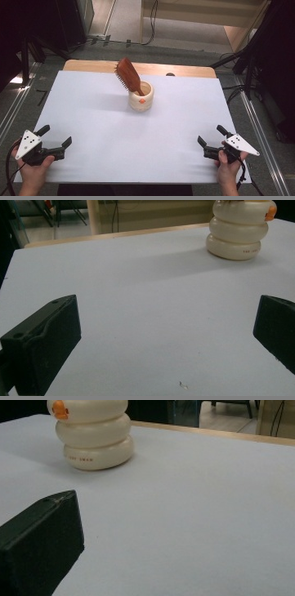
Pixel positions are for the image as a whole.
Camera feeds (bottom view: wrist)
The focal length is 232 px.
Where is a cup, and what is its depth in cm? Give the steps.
Location: (94, 427)
Edge pixels: (57, 433), (130, 423)
Span in pixels = √((130 - 57)² + (433 - 423)²) = 74 px
Actual span ≈ 9.6 cm
Depth = focal length × actual span / span in pixels = 232 × 9.6 / 74 = 30.1 cm
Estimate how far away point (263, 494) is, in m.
0.261
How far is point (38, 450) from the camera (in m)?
0.407
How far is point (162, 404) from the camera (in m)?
1.537
